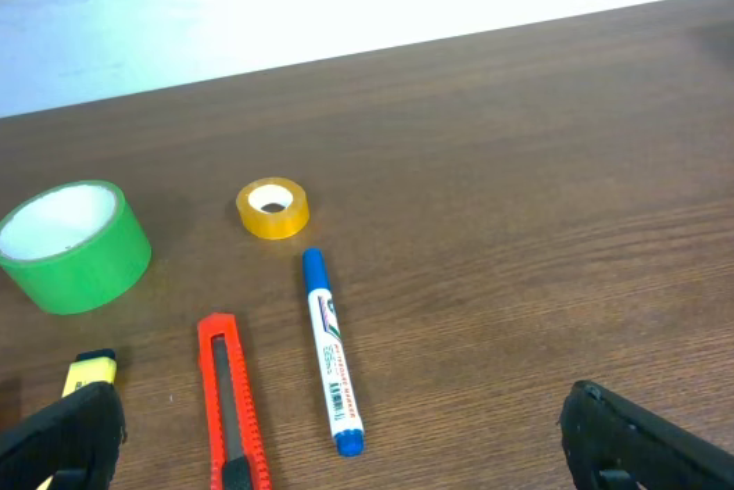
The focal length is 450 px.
required end effector move to reach the blue marker at (348, 435) = Right by 0.1 centimeters, down by 10.3 centimeters, forward by 8.1 centimeters
required end effector move to reach the red utility knife at (240, 472) = Left by 4.9 centimeters, down by 11.5 centimeters, forward by 7.0 centimeters
sideways move to the green tape roll at (92, 245) = Left by 16.2 centimeters
gripper advance to level with the yellow tape roll at (271, 200) = 27.2 centimeters
lateral move to align with the yellow tape roll at (271, 200) = Left by 6.2 centimeters
